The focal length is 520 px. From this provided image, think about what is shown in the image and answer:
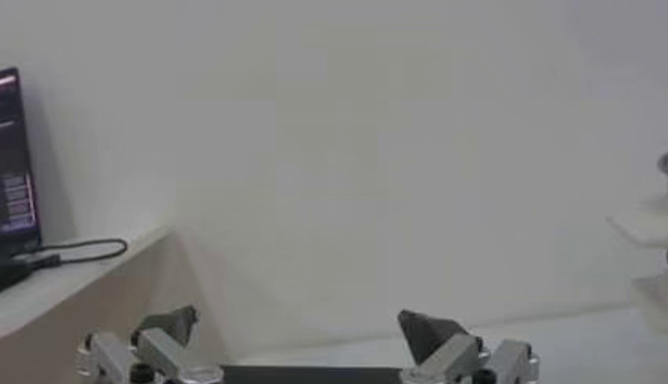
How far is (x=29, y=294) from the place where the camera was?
0.46 metres

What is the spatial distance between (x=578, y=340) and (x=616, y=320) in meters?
0.06

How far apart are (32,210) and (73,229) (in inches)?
2.48

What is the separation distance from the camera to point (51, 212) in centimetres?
73.6

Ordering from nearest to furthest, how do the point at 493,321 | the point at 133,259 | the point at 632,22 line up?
the point at 632,22 < the point at 493,321 < the point at 133,259

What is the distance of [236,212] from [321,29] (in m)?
0.27

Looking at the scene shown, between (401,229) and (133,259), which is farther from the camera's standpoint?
(133,259)

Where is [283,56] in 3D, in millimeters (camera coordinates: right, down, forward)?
(-67, -175, 666)

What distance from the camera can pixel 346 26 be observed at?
651 mm

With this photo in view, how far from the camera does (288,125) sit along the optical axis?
0.68 m

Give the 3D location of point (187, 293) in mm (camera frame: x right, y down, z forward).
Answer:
(-212, 145, 729)

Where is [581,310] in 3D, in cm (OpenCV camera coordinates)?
(29.6, 14.2, 65.7)

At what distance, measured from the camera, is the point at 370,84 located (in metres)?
0.66

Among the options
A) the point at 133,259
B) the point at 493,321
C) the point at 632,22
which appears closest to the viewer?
the point at 632,22

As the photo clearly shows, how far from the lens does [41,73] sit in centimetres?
71.0

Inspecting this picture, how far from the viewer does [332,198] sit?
68.4cm

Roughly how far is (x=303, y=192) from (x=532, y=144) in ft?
0.93

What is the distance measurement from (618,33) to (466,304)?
0.36 meters

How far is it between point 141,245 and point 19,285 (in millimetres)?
153

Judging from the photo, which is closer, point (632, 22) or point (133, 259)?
point (632, 22)

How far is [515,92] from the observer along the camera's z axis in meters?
0.64

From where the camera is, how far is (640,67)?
62.0 cm

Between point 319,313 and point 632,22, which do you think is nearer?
point 632,22
